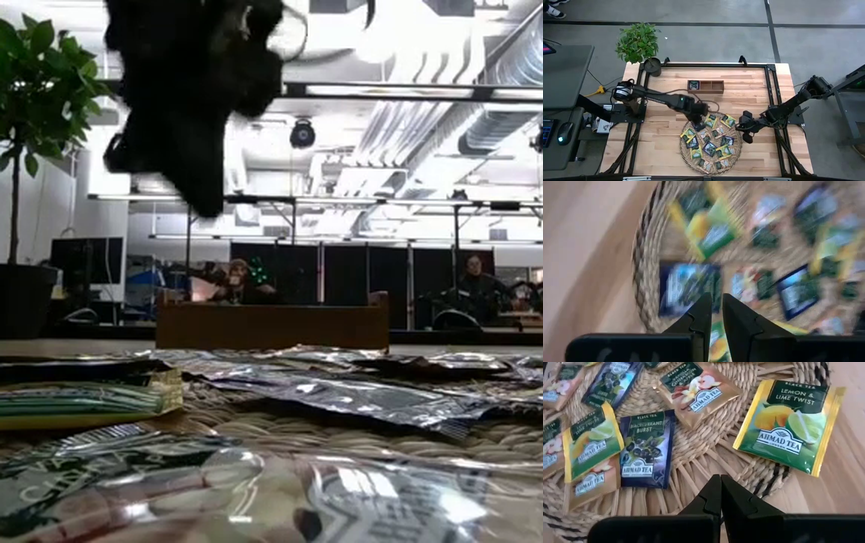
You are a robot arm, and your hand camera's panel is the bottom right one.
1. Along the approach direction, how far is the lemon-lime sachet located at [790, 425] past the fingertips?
The lemon-lime sachet located at [790, 425] is 32 mm ahead.
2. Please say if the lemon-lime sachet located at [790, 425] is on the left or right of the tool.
Pretty sure it's right.
